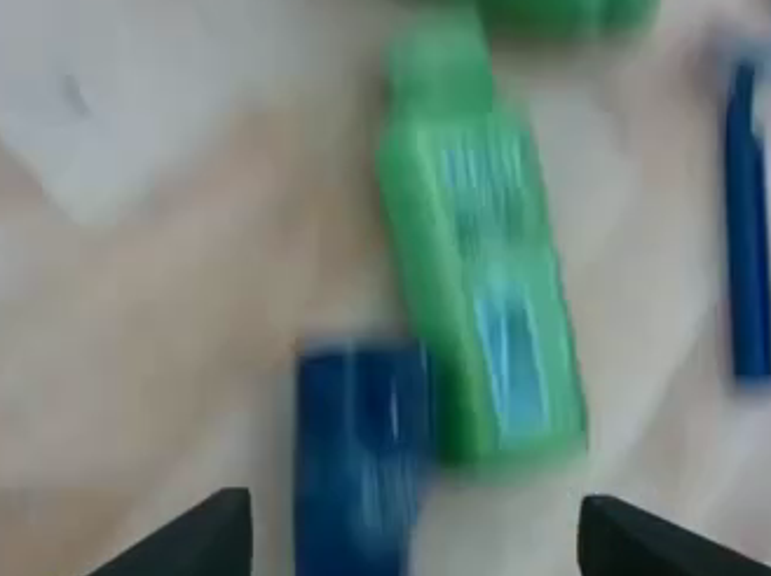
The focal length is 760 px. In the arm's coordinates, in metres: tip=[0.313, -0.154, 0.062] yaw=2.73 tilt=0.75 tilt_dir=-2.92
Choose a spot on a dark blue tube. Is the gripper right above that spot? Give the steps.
Dark blue tube: pixel (359, 464)
Where the gripper would land: (294, 507)
Gap right in the picture ≈ 0.008 m
Gap up in the picture ≈ 0.008 m
Picture right, in the arm's axes = (cos(yaw), sin(yaw)) = (cos(2.73), sin(2.73)) = (-0.916, 0.400)
Picture up, in the arm's axes = (-sin(yaw), cos(yaw)) = (-0.400, -0.916)
Move = gap right * picture right + gap up * picture up = 0.008 * (-0.916, 0.400) + 0.008 * (-0.400, -0.916) = (-0.011, -0.004) m
Goal = tip + move = (0.313, -0.154) + (-0.011, -0.004) = (0.302, -0.158) m
Length of the move = sqrt((-0.011)^2 + (-0.004)^2) = 0.012 m
Lined up (within 0.02 m)? 0.012 < 0.02, so yes
